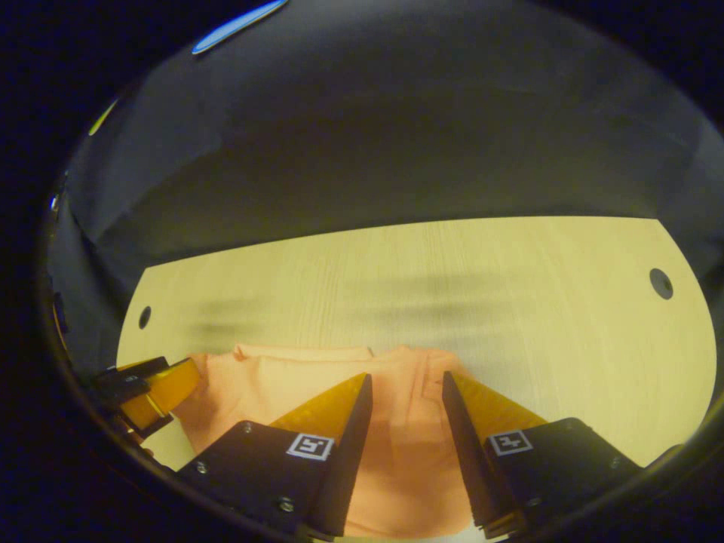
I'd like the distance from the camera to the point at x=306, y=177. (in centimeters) 24.9cm.
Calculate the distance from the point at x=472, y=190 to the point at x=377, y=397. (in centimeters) 27.2cm.
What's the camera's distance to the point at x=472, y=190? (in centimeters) 24.8cm.
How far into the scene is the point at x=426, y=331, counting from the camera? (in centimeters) 23.3cm.
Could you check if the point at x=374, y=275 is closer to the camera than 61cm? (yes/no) Yes.
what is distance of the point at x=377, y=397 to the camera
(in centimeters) 19.5cm.
